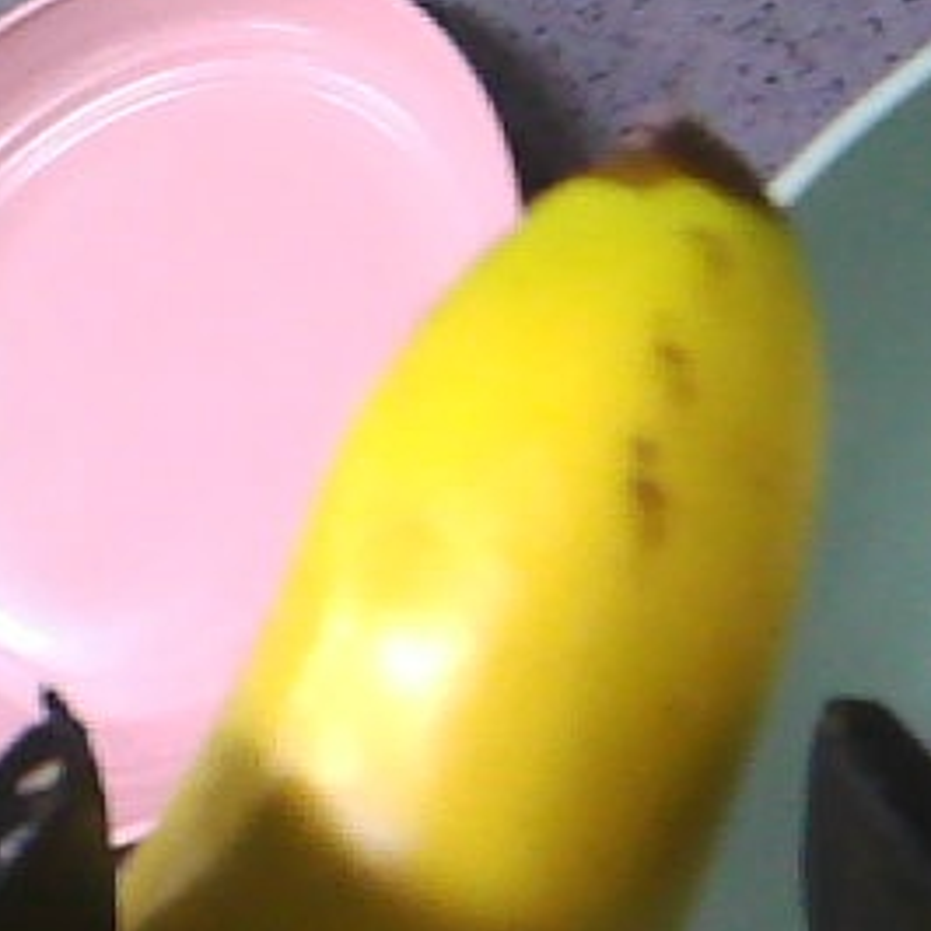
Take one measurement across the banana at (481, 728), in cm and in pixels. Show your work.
Physical size ≈ 3.4 cm
Edge pixels: (268, 630), (713, 835)
Size in pixels = √((713 − 268)² + (835 − 630)²) = 490 px
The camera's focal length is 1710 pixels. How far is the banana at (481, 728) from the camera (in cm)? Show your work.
Distance from the camera = focal length × physical size / size in pixels = 1710 × 3.4 / 490 = 11.9 cm
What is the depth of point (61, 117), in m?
0.407
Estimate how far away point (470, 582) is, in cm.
11.4
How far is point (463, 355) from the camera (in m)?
0.124
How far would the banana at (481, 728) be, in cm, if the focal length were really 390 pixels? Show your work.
Distance from the camera = focal length × physical size / size in pixels = 390 × 3.4 / 490 = 2.7 cm
